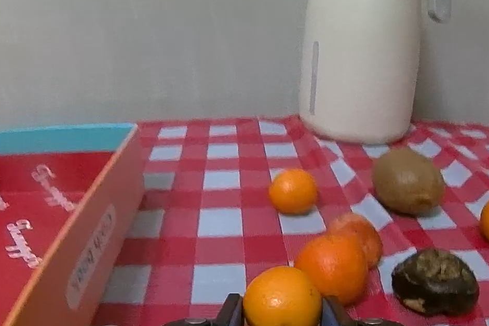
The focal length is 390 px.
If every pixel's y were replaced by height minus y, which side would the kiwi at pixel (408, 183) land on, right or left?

right

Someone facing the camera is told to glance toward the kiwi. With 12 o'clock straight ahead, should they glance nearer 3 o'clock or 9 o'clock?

9 o'clock

